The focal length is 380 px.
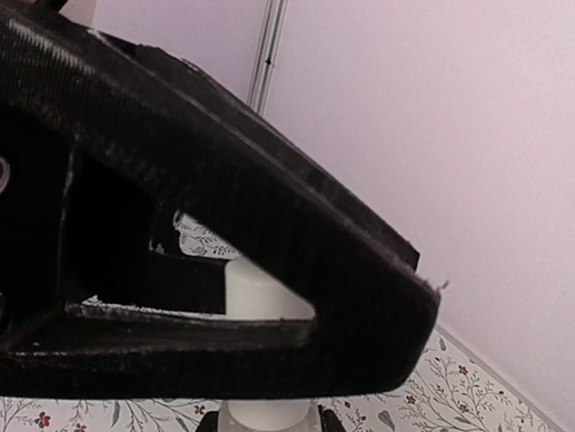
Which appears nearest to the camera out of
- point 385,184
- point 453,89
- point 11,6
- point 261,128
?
point 11,6

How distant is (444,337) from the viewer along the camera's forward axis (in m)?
0.58

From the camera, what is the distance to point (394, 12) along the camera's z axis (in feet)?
1.86

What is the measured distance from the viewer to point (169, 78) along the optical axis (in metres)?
0.07

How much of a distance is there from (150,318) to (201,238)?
613 millimetres

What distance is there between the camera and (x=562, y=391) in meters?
0.46

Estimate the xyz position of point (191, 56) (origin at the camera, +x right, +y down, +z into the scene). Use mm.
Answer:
(-181, -310, 674)

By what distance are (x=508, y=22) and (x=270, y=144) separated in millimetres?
564

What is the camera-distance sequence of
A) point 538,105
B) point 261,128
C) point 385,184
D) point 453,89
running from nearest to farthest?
point 261,128, point 538,105, point 453,89, point 385,184

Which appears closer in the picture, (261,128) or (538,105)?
(261,128)

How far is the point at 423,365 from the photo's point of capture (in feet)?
1.71

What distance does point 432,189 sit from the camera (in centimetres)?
59.7

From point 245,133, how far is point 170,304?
1.77 inches

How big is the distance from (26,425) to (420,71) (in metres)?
0.73

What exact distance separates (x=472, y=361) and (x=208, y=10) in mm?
781

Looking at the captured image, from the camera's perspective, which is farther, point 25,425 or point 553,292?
point 553,292

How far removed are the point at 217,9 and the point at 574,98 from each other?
628 mm

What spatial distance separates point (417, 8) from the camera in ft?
1.76

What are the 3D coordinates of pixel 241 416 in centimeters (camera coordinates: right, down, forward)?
(-0.8, 3.7, 6.2)

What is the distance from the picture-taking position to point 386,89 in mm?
618

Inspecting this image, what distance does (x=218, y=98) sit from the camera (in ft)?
0.23

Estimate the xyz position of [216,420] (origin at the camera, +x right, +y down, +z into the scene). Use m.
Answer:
(-0.017, 0.050, 0.083)

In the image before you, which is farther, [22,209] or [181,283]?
[181,283]
